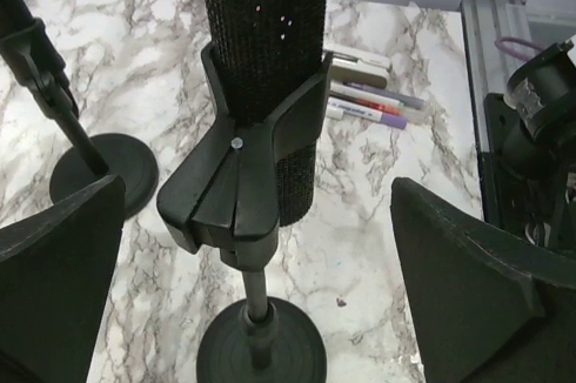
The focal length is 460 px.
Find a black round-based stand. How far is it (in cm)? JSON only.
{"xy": [292, 382], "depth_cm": 37.0}
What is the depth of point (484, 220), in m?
0.481
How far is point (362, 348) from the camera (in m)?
0.401
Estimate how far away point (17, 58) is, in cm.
36.4
